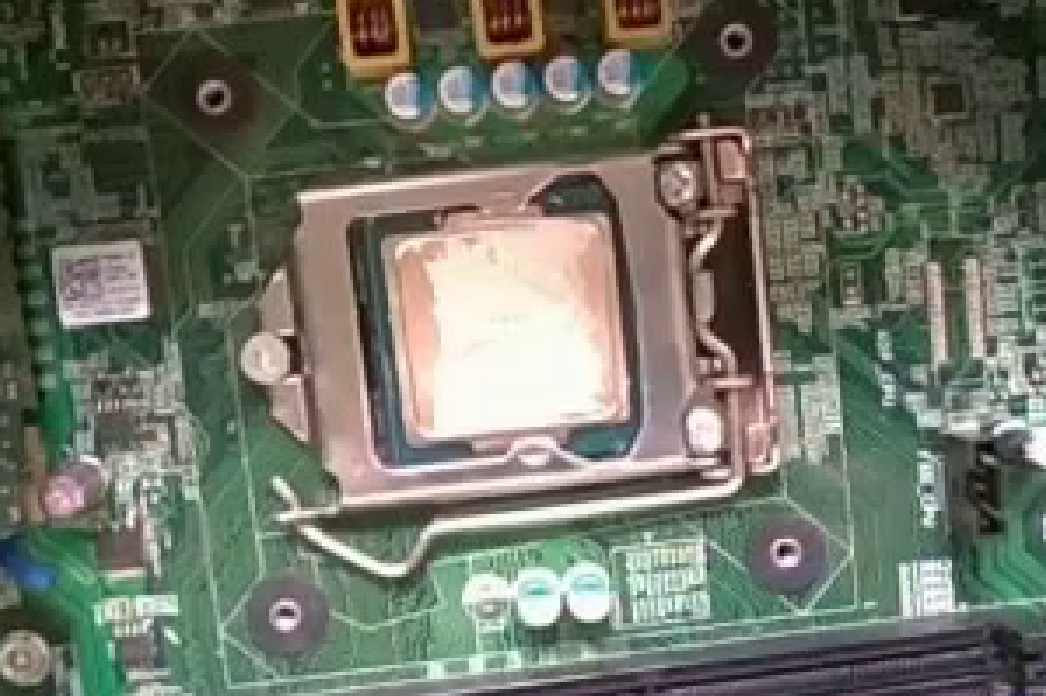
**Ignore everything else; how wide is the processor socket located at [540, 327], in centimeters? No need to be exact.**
7 cm

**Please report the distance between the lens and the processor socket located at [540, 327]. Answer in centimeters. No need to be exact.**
20 cm

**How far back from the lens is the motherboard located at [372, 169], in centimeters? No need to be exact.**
20 cm

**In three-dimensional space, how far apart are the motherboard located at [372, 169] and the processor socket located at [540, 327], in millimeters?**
33 mm

